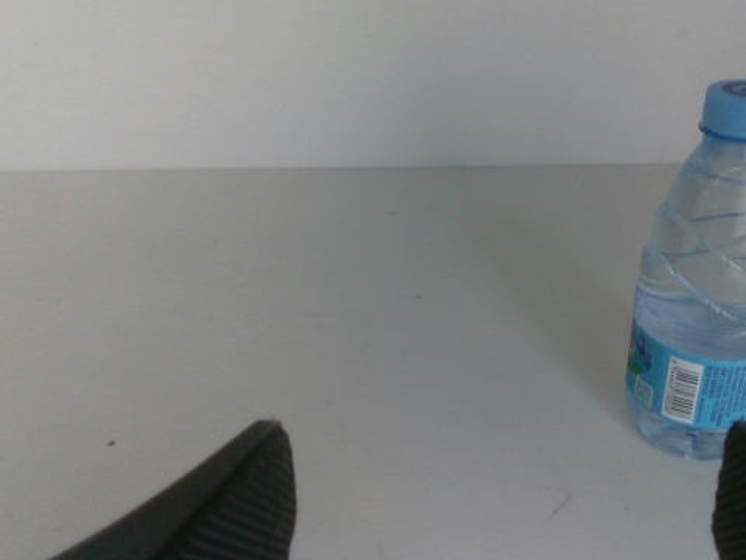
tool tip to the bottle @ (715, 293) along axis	15.7cm.
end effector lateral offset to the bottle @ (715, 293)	Right: 8.9cm.
